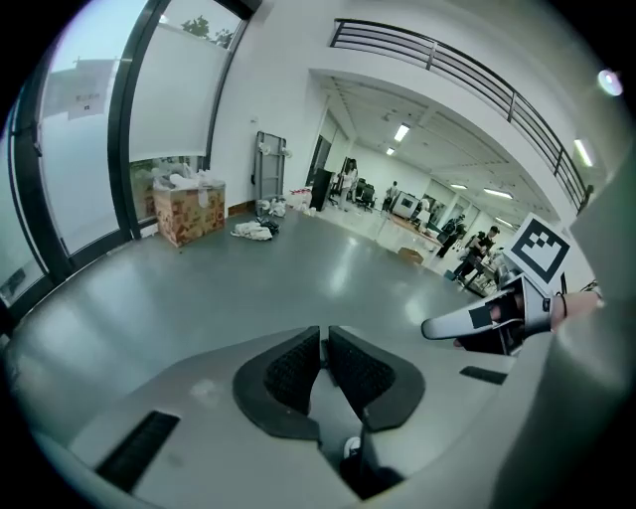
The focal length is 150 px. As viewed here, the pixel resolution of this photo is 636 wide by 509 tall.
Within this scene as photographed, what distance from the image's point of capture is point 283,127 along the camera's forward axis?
1792 mm

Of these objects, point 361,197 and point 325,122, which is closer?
point 325,122

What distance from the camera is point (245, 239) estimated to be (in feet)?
4.789

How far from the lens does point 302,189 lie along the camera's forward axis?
3.250 meters

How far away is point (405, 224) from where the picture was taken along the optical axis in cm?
237.6

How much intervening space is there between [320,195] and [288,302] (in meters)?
3.269

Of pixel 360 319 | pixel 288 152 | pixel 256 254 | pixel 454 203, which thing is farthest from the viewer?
pixel 454 203

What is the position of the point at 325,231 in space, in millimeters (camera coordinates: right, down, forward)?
(59, -369, 2237)

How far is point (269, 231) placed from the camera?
1615 mm

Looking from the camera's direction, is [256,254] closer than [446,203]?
Yes

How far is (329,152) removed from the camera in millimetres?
4477

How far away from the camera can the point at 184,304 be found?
27.66 inches

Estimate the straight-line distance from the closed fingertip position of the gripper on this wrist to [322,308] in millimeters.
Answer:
992

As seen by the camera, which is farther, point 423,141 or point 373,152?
point 373,152

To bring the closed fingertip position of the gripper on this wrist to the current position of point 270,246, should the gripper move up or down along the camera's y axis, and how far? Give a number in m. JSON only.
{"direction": "up", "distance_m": 0.153}

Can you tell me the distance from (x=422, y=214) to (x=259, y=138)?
265.9 centimetres

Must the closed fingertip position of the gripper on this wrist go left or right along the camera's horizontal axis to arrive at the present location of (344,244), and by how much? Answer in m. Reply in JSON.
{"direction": "right", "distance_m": 0.307}

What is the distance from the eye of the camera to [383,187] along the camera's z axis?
6309 mm

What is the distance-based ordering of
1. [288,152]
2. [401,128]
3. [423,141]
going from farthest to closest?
1. [423,141]
2. [401,128]
3. [288,152]

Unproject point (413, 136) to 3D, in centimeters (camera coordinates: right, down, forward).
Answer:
(252.5, -326.4, 309.4)

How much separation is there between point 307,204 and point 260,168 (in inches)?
74.95

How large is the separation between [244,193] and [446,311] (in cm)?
295.5

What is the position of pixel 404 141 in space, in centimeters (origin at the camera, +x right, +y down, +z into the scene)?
(263.5, -361.4, 372.8)

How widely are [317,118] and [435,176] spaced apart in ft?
20.759

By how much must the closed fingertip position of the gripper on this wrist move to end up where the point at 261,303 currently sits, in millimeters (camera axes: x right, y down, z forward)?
(-399, 262, 815)

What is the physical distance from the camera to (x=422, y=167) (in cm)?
537.1

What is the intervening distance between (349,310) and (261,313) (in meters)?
0.629
